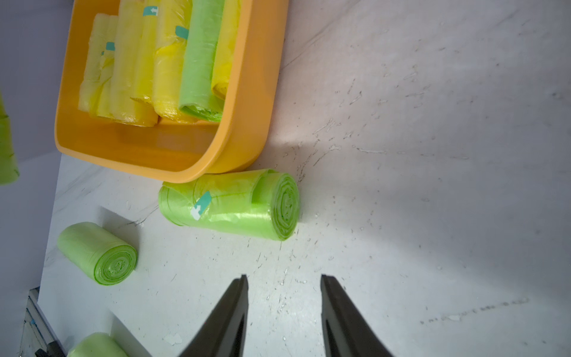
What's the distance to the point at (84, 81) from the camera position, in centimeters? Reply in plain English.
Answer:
The camera sees the point at (84, 81) at a depth of 29.0 centimeters.
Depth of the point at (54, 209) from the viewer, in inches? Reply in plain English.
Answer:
The point at (54, 209) sits 18.7 inches from the camera.
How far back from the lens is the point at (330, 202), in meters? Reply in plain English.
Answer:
The camera sees the point at (330, 202) at a depth of 0.163 meters.
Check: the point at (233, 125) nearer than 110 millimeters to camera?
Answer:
no
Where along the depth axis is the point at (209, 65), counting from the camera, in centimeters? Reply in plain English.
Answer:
Along the camera's viewing axis, the point at (209, 65) is 17.4 centimeters out.
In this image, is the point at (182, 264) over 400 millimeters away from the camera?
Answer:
no
